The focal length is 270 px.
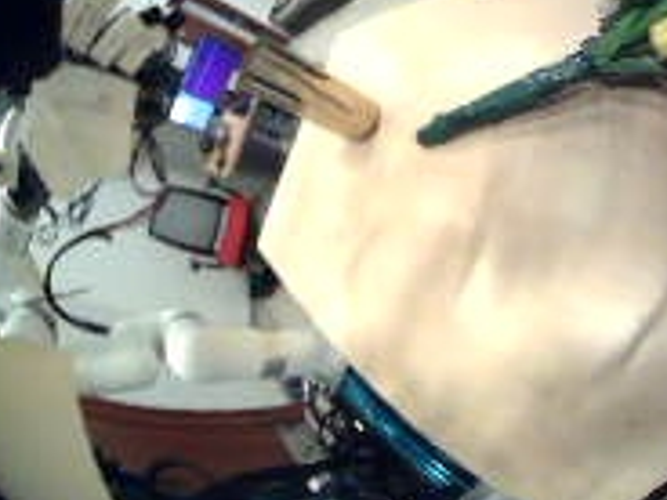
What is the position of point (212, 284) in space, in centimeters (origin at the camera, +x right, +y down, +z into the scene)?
(-99.0, 32.2, 223.8)

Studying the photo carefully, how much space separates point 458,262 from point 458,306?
0.058 m

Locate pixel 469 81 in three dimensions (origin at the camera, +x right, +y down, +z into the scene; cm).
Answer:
(22.0, -25.6, 34.0)

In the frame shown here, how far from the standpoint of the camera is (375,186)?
49.7cm

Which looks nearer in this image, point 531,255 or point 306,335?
point 531,255

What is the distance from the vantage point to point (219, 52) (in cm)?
145.4

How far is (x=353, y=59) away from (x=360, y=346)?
692 millimetres

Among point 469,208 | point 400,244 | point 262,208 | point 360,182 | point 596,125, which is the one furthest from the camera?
point 262,208

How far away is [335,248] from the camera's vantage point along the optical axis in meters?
0.570

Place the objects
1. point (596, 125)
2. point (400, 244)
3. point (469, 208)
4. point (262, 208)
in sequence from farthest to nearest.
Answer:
point (262, 208) > point (400, 244) > point (469, 208) > point (596, 125)

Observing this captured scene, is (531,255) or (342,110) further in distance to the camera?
(342,110)

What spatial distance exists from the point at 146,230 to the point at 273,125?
1326mm

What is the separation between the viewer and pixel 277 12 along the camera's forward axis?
278.7cm

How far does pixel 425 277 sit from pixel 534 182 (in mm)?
197

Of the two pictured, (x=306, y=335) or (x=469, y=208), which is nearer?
(x=469, y=208)

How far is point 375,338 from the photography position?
458 mm

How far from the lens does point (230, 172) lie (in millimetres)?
1404

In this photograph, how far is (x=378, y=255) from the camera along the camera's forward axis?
472 mm

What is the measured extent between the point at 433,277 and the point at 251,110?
1.338 metres

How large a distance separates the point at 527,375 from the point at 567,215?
0.186 metres

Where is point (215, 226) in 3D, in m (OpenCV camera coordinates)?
(-0.901, -0.141, 2.039)

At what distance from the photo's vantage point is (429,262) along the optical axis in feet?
1.280

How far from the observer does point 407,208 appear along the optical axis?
0.430 meters
